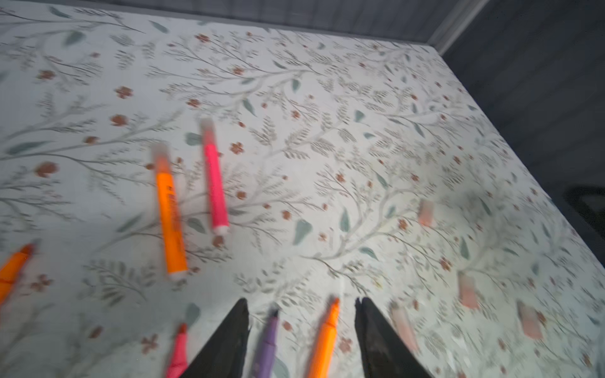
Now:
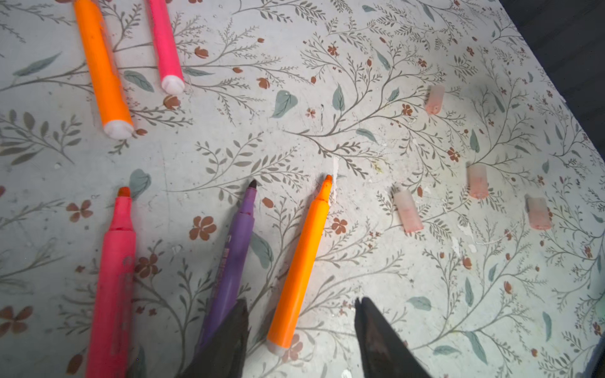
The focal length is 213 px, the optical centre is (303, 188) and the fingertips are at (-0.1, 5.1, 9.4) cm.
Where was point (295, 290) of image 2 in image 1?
out of view
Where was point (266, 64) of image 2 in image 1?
[289, 197]
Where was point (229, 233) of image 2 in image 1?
[256, 361]
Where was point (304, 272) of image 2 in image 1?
out of view
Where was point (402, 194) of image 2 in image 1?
[400, 309]
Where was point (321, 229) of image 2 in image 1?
[330, 352]
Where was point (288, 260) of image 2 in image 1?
out of view
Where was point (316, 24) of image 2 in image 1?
[327, 156]
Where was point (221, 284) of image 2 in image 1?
out of view
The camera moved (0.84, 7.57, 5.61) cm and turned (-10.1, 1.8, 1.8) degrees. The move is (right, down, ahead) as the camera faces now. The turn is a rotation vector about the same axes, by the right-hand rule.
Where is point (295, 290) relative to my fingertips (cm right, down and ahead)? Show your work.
Match in image 1: out of view, so can't triangulate
Estimated depth ≈ 14.1 cm
Right of the camera ≈ -0.5 cm
Down from the camera ≈ 6.3 cm
From the fingertips = (right, down, depth) − fingertips = (-0.5, 6.3, 14.1) − (-0.1, 5.1, 9.4) = (-0.4, 1.2, 4.7) cm
Between the fingers? no
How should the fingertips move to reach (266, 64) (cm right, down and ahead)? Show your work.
Match in image 1: (289, 197)
Lens distortion: small, but non-square pixels can throw off triangulation
Estimated depth ≈ 20.1 cm
Right of the camera ≈ -3.4 cm
Down from the camera ≈ -11.0 cm
From the fingertips = (right, down, depth) − fingertips = (-3.4, -11.0, 20.1) − (-0.1, 5.1, 9.4) = (-3.3, -16.1, 10.7) cm
Between the fingers? no
